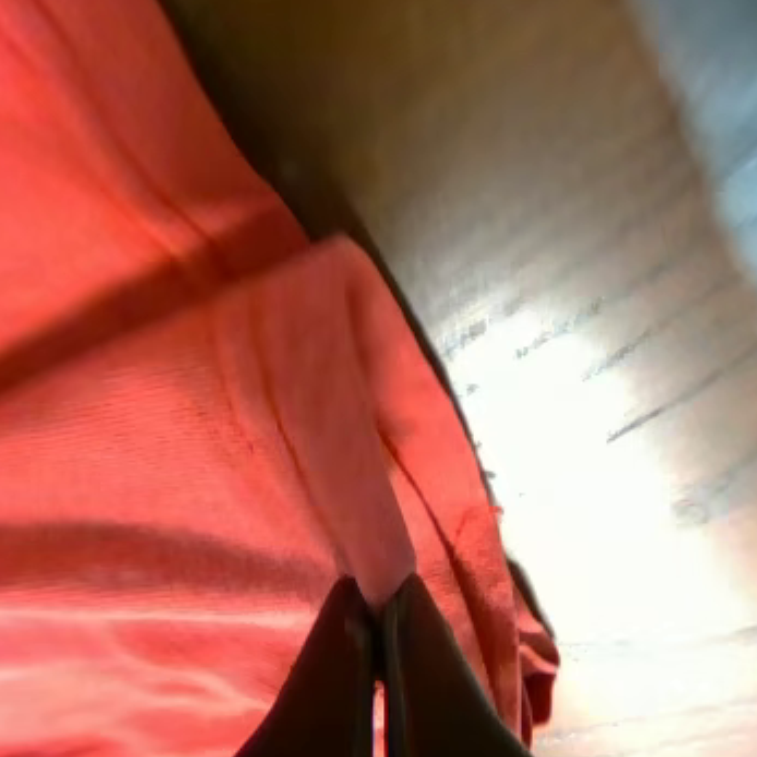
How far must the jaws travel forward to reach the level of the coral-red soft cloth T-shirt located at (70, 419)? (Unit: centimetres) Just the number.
3.1
